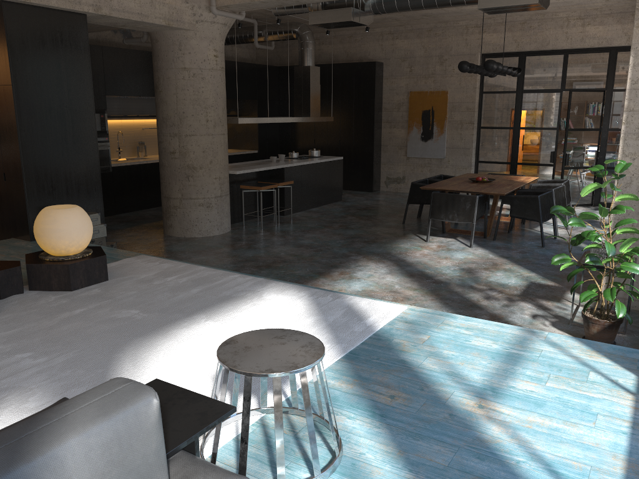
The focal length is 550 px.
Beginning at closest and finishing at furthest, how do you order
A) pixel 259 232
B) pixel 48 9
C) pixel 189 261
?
pixel 48 9
pixel 189 261
pixel 259 232

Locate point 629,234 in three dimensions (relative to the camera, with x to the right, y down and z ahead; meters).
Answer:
(2.99, -0.05, 5.34)

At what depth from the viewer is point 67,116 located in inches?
256

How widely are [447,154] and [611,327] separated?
28.0ft

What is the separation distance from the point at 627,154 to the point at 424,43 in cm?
803

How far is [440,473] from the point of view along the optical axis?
2.27 meters

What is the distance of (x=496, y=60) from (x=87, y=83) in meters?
8.63

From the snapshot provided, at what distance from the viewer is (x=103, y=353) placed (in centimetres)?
337

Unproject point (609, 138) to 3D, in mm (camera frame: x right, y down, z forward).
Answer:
(5789, -2009, 11029)

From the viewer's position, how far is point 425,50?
1240 cm

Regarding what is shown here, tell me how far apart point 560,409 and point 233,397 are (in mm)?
1616

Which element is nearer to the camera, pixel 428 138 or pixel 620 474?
pixel 620 474

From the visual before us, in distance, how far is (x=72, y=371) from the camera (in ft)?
10.3

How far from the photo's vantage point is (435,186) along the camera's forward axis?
8694 mm

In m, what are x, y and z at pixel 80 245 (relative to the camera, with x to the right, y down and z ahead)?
(-2.02, 0.05, 4.66)

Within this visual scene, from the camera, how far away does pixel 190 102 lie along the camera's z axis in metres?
8.10

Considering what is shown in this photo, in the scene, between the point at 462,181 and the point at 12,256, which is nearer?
the point at 12,256

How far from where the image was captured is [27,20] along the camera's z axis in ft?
19.6

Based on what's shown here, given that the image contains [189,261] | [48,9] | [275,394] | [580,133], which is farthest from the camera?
[580,133]

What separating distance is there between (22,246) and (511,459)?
5565 millimetres

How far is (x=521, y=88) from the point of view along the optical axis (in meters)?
11.7

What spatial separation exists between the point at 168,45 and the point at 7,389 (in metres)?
6.18

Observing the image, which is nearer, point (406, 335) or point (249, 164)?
point (406, 335)
